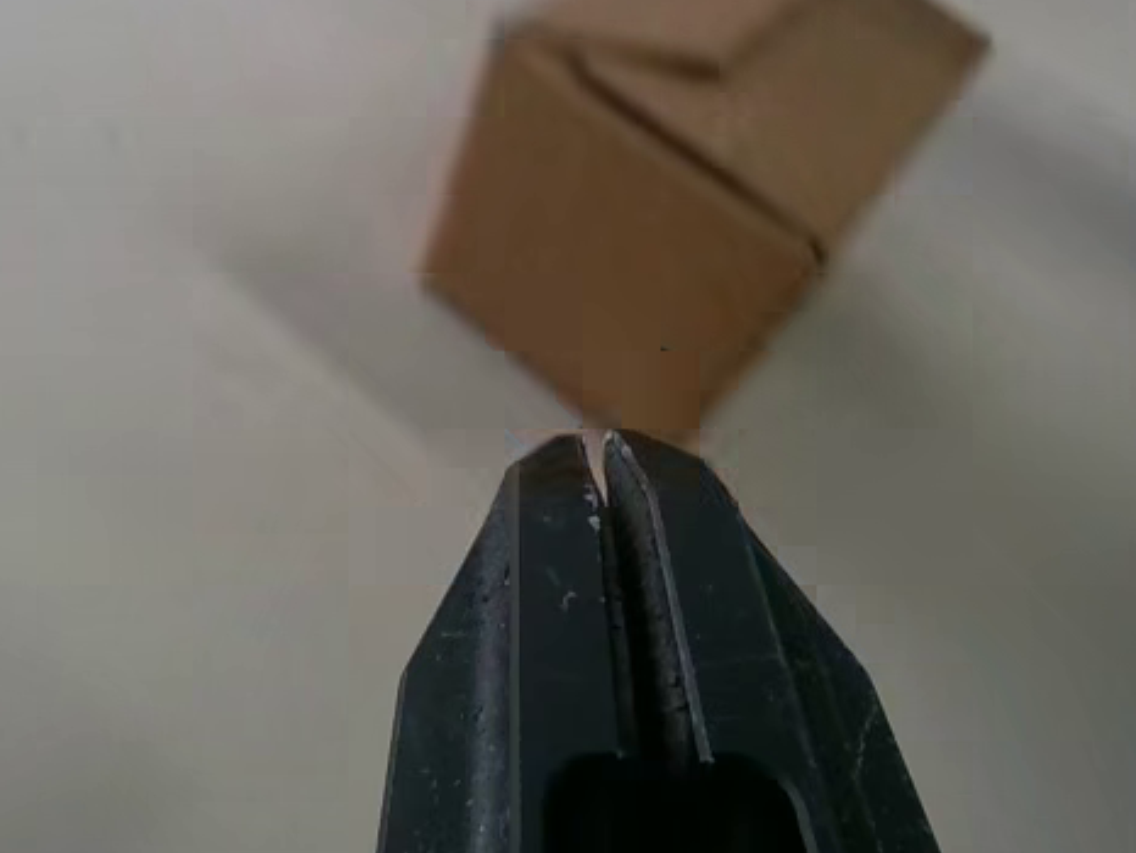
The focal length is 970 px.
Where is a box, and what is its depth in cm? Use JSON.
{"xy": [691, 120], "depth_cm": 15.7}
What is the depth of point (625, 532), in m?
0.075
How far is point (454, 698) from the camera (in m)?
0.063
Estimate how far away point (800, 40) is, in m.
0.185
